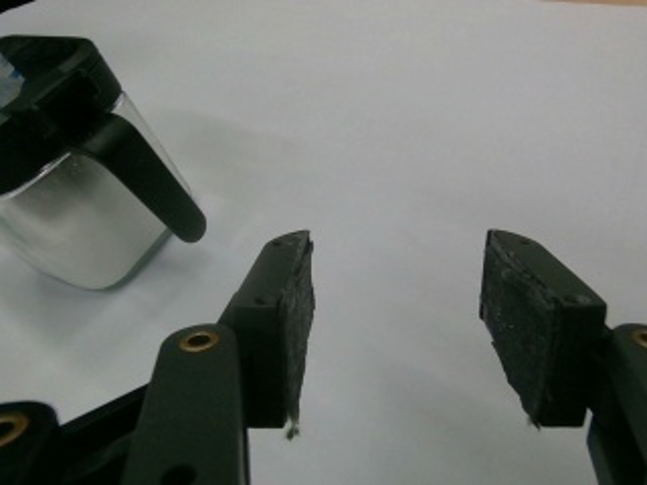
Operator: Which of these two is further from the camera: the spot at pixel [480, 170], the spot at pixel [79, 29]?
A. the spot at pixel [79, 29]
B. the spot at pixel [480, 170]
Robot: A
Operator: For the log: distance between the spot at pixel [453, 358] and the spot at pixel [480, 170]?
A. 15.3 cm
B. 9.6 cm
Robot: B
Operator: What distance is the spot at pixel [140, 23] from the camera at?
A. 42.7 cm
B. 75.0 cm
Robot: A
Operator: How far is the spot at pixel [453, 358] from where the picture was taken?
A. 15.2 cm
B. 32.3 cm
Robot: A
Operator: Identify the one closer to the camera: the spot at pixel [98, 33] or the spot at pixel [613, 83].
A. the spot at pixel [98, 33]
B. the spot at pixel [613, 83]
Robot: B
Operator: So how far away from us is the spot at pixel [633, 386] in this picture?
A. 8.4 cm
B. 5.5 cm
Robot: B
